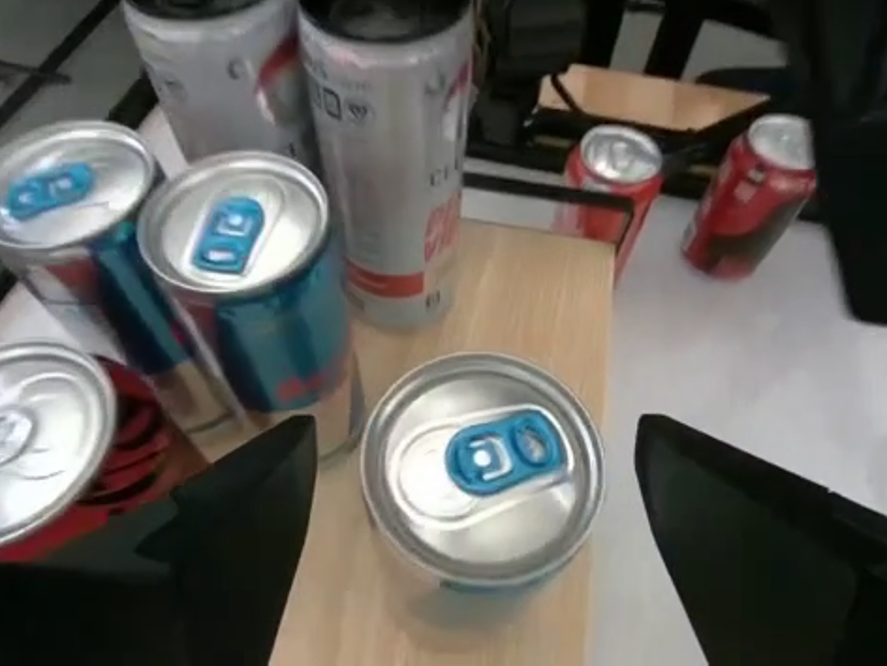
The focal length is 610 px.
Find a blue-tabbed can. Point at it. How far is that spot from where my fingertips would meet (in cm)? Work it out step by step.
Where the fingertips would meet: at (471, 439), depth ≈ 11.0 cm
Blue-tabbed can: at (235, 232), depth ≈ 16.3 cm
Forward = object depth − fingertip depth = 16.3 − 11.0 = 5.3 cm
Right of the fingertips ≈ -5.8 cm
Down from the fingertips ≈ -4.6 cm
Total distance = √(forward² + right² + down²) = √(5.3² + (-5.8)² + (-4.6)²) = 9.1 cm
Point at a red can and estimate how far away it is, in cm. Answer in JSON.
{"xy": [31, 446], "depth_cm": 14.2}
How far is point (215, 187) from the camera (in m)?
0.17
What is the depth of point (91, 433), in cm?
14.3
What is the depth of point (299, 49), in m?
0.20
